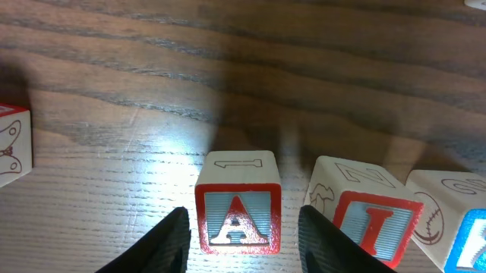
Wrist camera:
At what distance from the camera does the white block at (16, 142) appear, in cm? 10.3
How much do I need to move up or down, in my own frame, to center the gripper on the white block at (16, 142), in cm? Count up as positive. 2.5
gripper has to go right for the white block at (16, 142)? no
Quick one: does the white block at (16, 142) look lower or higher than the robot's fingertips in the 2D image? higher
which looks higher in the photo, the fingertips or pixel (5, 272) the fingertips
